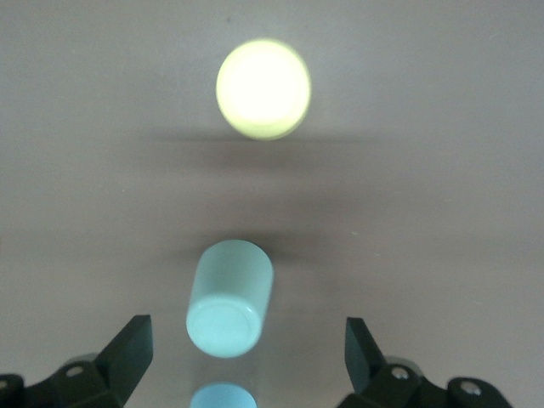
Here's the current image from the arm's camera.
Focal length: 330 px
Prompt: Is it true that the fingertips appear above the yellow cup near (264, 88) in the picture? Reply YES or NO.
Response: NO.

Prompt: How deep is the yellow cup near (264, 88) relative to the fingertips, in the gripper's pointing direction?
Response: Still 4.3 centimeters.

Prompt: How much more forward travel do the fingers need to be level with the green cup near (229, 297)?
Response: 7.6 centimeters ahead.

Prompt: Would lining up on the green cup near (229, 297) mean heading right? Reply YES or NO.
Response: NO

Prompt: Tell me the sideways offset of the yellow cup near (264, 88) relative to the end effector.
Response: That's 0.6 centimeters to the right.

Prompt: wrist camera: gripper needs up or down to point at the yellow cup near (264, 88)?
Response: Go up to aim at the yellow cup near (264, 88).

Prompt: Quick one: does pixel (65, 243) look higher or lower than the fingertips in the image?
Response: Pixel (65, 243) is higher in the image.

